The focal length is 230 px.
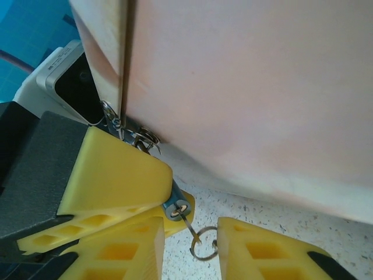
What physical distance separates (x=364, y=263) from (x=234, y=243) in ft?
0.322

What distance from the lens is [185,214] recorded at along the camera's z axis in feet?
0.331

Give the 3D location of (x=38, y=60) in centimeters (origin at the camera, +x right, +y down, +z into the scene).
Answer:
(-41.0, -22.4, 62.2)

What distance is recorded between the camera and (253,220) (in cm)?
18.5

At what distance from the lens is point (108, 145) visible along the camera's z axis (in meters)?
0.087

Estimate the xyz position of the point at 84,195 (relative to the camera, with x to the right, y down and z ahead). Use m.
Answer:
(-0.035, 0.018, 0.078)

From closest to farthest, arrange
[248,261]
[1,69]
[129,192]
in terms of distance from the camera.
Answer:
[248,261] → [129,192] → [1,69]

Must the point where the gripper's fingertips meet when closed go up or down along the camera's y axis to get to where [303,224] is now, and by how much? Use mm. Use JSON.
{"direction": "down", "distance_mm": 20}

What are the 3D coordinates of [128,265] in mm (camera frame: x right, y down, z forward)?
(-15, 32, 58)

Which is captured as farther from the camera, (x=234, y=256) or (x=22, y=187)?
(x=22, y=187)

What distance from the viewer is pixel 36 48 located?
2.025ft

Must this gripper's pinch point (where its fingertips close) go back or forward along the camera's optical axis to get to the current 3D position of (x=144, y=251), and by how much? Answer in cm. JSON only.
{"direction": "back", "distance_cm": 2.9}

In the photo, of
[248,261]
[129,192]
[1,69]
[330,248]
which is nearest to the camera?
[248,261]

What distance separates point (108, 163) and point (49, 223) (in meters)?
0.027

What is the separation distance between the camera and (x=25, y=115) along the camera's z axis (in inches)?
4.48

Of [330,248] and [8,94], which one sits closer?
[330,248]

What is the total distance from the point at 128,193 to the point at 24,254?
54 millimetres

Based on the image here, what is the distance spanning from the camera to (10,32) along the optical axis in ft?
1.936

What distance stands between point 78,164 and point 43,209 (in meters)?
0.019

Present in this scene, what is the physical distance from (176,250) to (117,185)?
7.70 inches

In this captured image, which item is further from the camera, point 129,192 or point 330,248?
point 330,248

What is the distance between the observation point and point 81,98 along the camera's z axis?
0.146 m

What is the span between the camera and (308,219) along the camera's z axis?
150 millimetres

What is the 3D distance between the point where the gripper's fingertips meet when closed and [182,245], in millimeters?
169

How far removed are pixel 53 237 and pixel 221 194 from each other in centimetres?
16.8

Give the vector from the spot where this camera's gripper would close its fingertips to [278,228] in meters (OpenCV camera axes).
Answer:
(0.065, 0.028, 0.071)

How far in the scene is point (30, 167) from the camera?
8.9 centimetres
